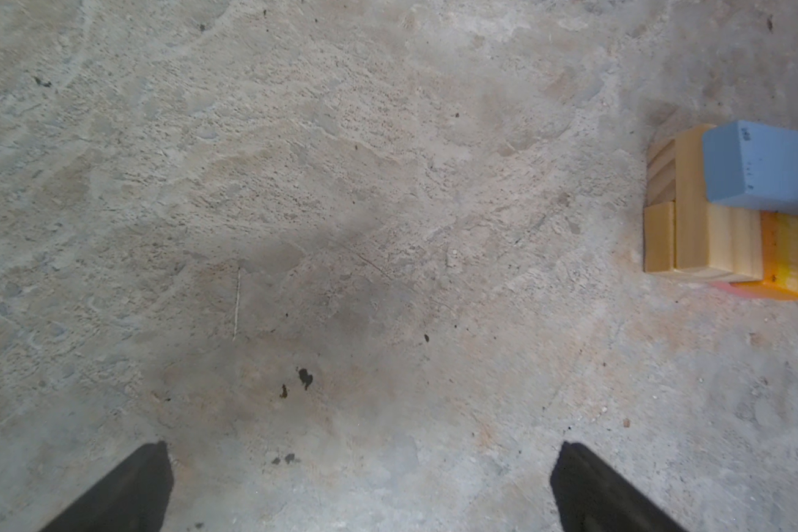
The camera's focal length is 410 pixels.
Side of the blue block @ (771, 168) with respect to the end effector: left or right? Right.
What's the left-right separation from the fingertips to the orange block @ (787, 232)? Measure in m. Right: 0.187 metres.
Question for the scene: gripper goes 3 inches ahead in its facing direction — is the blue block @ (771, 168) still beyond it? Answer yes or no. Yes.
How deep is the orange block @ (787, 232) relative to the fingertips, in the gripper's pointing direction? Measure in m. 0.095 metres.
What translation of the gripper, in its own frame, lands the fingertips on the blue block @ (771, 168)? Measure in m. Right: 0.162 metres, then up: 0.036 metres, then forward: 0.090 metres.
